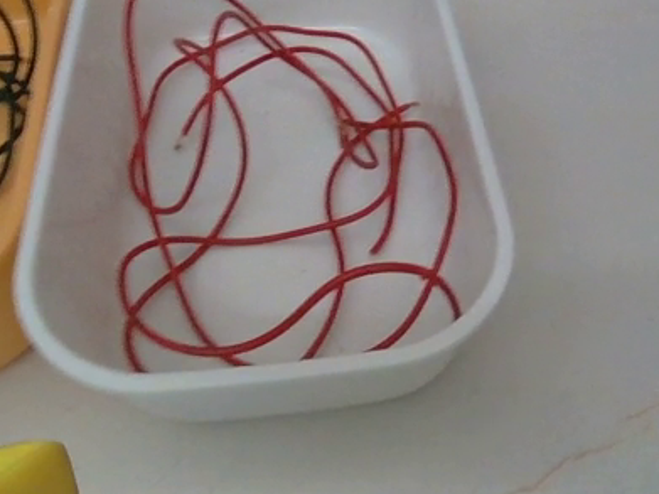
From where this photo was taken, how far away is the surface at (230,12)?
0.358 m
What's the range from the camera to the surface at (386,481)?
0.239 m
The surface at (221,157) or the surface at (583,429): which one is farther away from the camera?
the surface at (221,157)
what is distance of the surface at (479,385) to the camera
0.257 m
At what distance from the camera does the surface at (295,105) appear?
0.343 m
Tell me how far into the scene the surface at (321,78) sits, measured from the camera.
0.353 m
